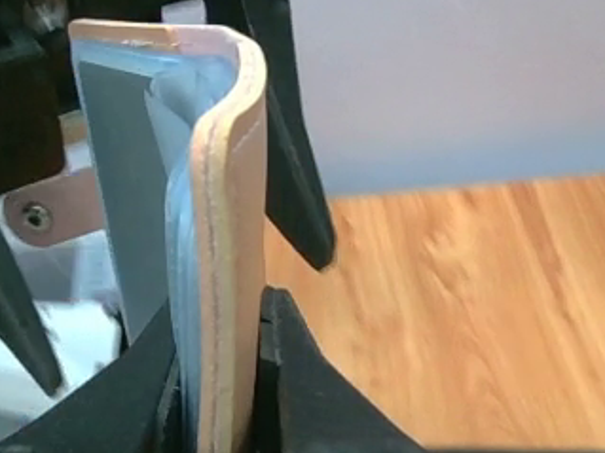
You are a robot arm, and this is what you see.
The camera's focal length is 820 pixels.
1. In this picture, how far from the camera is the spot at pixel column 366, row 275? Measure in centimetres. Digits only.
70.2
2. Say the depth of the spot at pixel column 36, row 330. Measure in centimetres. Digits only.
20.4
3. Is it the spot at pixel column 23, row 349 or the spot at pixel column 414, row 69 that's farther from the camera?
spot at pixel column 414, row 69
